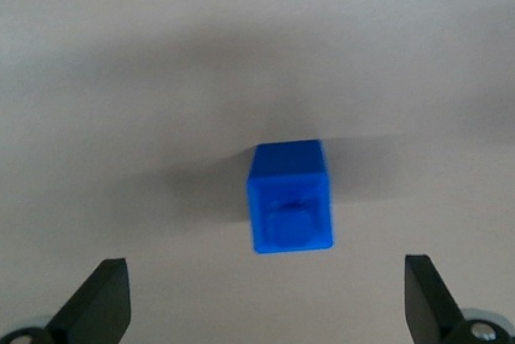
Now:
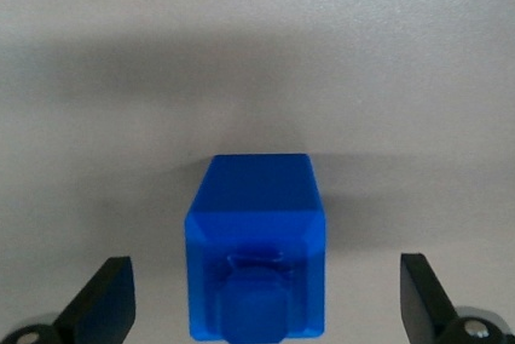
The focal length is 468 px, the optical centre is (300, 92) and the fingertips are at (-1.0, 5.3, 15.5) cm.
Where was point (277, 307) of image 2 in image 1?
[303, 225]
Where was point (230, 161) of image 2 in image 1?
[268, 147]
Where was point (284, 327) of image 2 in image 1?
[307, 237]
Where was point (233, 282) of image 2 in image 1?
[278, 213]
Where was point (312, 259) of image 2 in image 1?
[322, 200]
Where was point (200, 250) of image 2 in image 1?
[257, 199]
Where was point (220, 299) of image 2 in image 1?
[271, 225]
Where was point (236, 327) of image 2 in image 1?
[280, 238]
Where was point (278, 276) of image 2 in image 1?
[303, 209]
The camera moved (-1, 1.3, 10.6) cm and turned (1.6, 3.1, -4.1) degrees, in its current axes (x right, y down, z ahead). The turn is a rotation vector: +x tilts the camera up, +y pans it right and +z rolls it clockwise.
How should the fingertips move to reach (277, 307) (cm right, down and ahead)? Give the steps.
Match in image 1: (303, 225)
Lens distortion: small
Without the rotation = (303, 225) rotated by (-1.6, -3.1, 4.1) degrees = (268, 238)
Disparity in y = 238 - 307 = -69 px
Pixels from centre = 238 - 92 = 146 px
Depth = (focal length * move down - pixels from centre * move ahead) / disparity = (468 * 1.3 - 146 * 10.6) / (-69) = (608.4 - 1547.6) / (-69) = -939.2 / (-69) = 13.6 cm
Right of the camera = (x - centre x) * depth / focal length = (277 - 300) * 13.6 / 468 = -0.7 cm
Down from the camera = (y - centre y) * depth / focal length = (307 - 92) * 13.6 / 468 = 6.2 cm
From the fingertips = (right, down, depth) - fingertips = (-0.7, 6.2, 13.6) - (-1.0, 5.3, 15.5) = (0.3, 0.9, -1.9) cm
Between the fingers? yes
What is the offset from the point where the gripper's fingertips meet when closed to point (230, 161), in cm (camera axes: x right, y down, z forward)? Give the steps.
Match in image 1: (268, 147)
Lens distortion: small
Without the rotation = (268, 147) rotated by (-1.6, -3.1, 4.1) degrees = (238, 157)
Disparity in x = 238 - 230 = 8 px, too small to triangulate
Estimated depth ≈ 20.8 cm
Right of the camera = (x - centre x) * depth / focal length = (230 - 300) * 20.8 / 468 = -3.1 cm
Down from the camera = (y - centre y) * depth / focal length = (161 - 92) * 20.8 / 468 = 3.1 cm
From the fingertips = (right, down, depth) - fingertips = (-3.1, 3.1, 20.8) - (-1.0, 5.3, 15.5) = (-2.1, -2.2, 5.3) cm
Between the fingers? no
